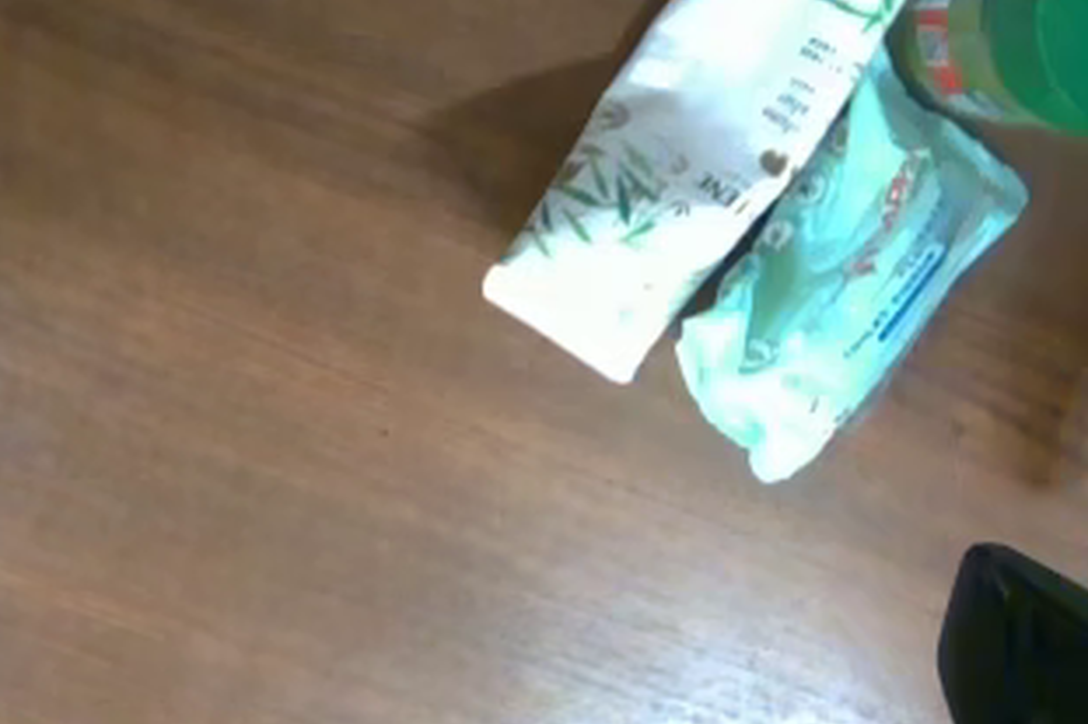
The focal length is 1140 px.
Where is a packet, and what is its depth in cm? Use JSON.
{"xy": [897, 208], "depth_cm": 32.4}
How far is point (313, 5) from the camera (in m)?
0.355
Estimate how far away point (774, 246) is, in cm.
33.0
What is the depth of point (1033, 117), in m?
0.299
